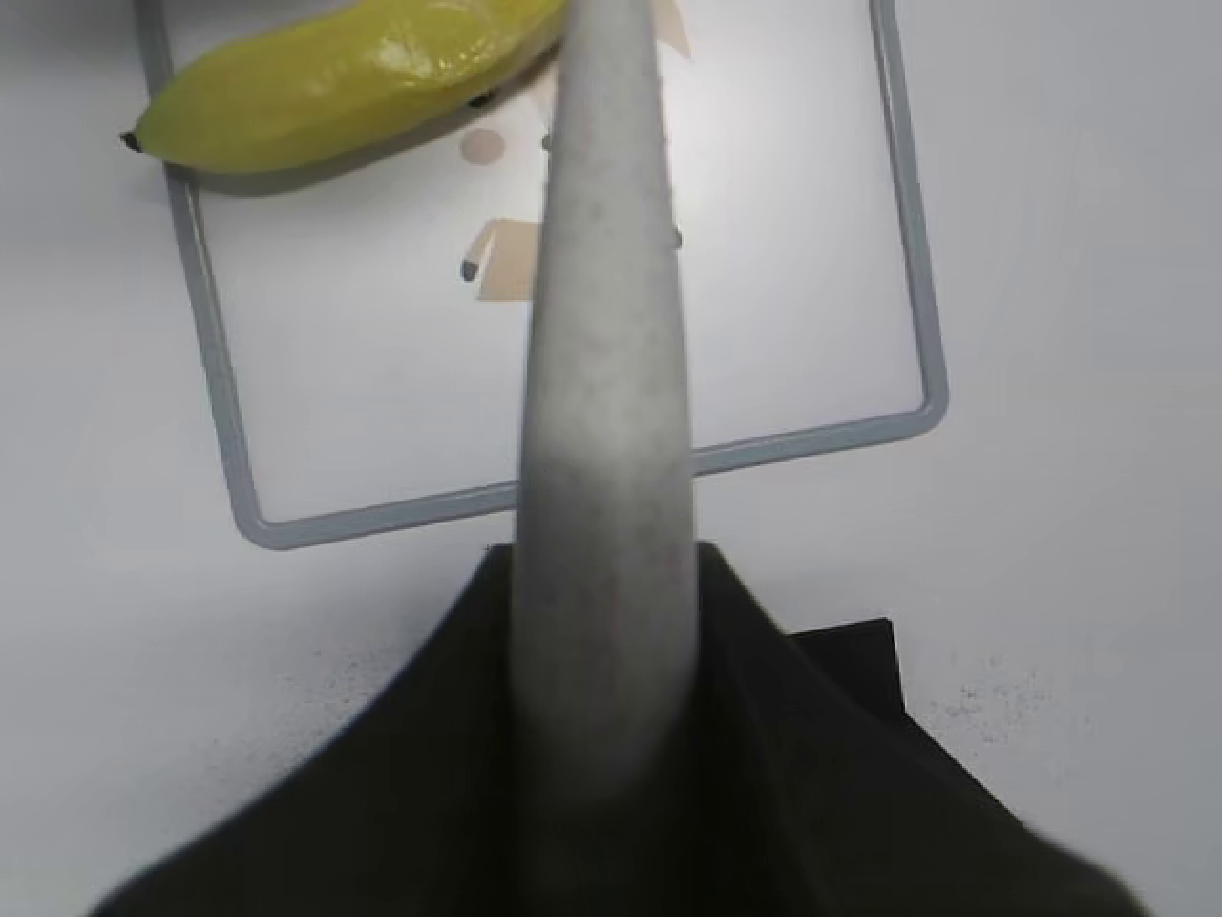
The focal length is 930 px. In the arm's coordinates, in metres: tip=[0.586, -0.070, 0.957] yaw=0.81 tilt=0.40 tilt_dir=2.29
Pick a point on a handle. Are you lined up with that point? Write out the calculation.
Handle: pixel (602, 384)
Spot straight below the gripper: (605, 620)
Gap right in the picture ≈ -0.002 m
Gap up in the picture ≈ 0.030 m
Picture right, in the arm's axes = (cos(yaw), sin(yaw)) = (cos(0.81), sin(0.81)) = (0.689, 0.724)
Picture up, in the arm's axes = (-sin(yaw), cos(yaw)) = (-0.724, 0.689)
Move = gap right × picture right + gap up × picture up = -0.002 × (0.689, 0.724) + 0.030 × (-0.724, 0.689) = (-0.023, 0.019) m
Goal = tip + move = (0.586, -0.070) + (-0.023, 0.019) = (0.563, -0.051) m
Distance to move = √((-0.023)² + 0.019²) = 0.030 m
Lined up (within 0.02 m)? 0.030 ≥ 0.02, so no
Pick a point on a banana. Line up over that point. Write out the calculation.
Banana: pixel (344, 75)
Spot straight below the gripper: (605, 620)
Gap right in the picture ≈ -0.061 m
Gap up in the picture ≈ 0.113 m
Picture right, in the arm's axes = (cos(yaw), sin(yaw)) = (cos(0.81), sin(0.81)) = (0.689, 0.724)
Picture up, in the arm's axes = (-sin(yaw), cos(yaw)) = (-0.724, 0.689)
Move = gap right × picture right + gap up × picture up = -0.061 × (0.689, 0.724) + 0.113 × (-0.724, 0.689) = (-0.124, 0.034) m
Goal = tip + move = (0.586, -0.070) + (-0.124, 0.034) = (0.462, -0.036) m
Distance to move = √((-0.124)² + 0.034²) = 0.129 m
Already lined up (within 0.02 m)? 0.129 ≥ 0.02, so no
